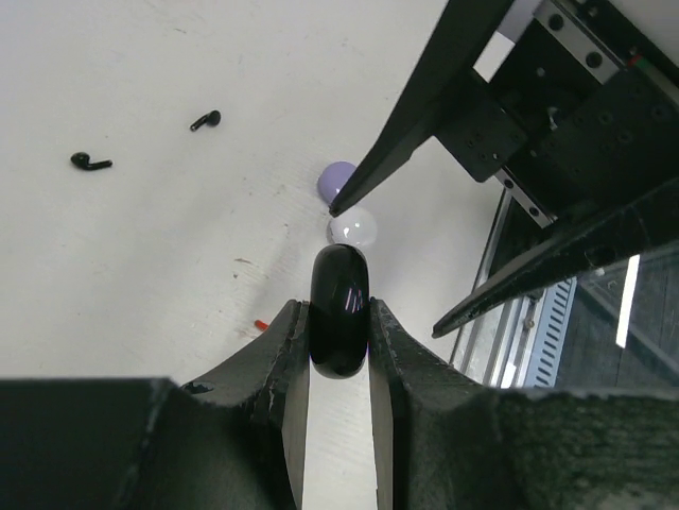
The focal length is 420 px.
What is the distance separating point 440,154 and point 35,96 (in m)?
0.422

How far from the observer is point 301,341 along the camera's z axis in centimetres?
10.5

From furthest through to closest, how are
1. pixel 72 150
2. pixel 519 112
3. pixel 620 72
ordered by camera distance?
pixel 72 150 → pixel 519 112 → pixel 620 72

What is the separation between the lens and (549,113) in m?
0.185

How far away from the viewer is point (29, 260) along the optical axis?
1.116ft

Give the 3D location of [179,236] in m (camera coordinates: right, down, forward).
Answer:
(-0.148, -0.021, 0.383)

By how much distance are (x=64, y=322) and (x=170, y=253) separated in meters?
0.100

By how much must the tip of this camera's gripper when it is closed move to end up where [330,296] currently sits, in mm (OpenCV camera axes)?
(-3, -6, -13)

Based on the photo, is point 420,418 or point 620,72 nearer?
point 420,418

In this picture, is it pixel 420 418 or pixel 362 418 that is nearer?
pixel 420 418

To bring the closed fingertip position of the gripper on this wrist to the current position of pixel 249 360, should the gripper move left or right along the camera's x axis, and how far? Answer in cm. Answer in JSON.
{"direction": "left", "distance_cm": 2.0}

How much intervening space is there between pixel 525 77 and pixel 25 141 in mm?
405

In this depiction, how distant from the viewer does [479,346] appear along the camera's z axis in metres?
0.448

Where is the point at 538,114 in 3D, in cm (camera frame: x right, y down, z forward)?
(9.0, -6.6, 18.8)

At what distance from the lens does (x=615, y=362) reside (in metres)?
0.500

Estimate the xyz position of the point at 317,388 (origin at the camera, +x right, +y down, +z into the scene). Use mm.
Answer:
(-20, 119, 383)

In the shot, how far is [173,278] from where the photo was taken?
14.60 inches

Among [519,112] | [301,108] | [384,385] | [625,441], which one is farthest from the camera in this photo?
[301,108]

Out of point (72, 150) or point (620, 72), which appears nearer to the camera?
point (620, 72)

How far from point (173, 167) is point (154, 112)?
0.062 meters

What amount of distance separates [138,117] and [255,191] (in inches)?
5.24

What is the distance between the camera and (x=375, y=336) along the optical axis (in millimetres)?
110

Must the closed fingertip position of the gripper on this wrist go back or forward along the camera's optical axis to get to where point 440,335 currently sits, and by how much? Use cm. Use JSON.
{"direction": "forward", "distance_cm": 5.5}

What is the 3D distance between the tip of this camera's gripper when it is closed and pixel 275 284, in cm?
25.6

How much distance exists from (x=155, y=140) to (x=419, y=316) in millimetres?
317

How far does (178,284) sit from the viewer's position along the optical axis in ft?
1.218

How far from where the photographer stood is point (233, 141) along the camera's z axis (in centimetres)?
42.6
